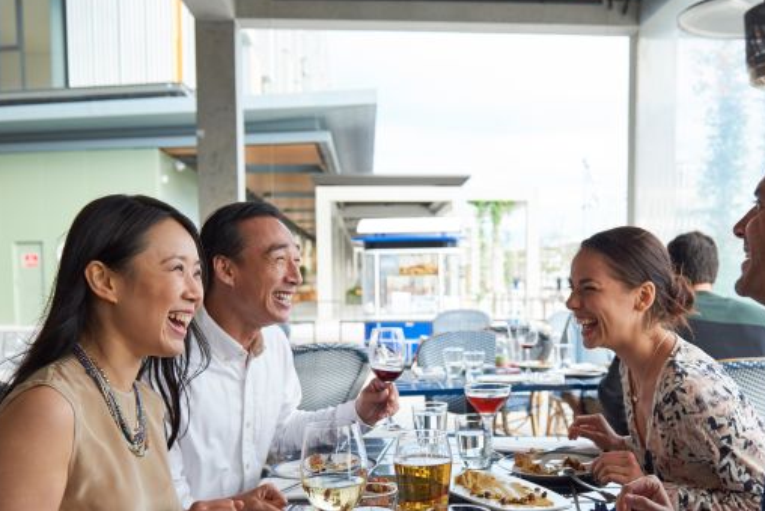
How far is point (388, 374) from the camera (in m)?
2.787
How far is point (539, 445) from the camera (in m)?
2.559
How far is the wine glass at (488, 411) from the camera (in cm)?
268.9
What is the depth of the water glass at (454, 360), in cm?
477.7
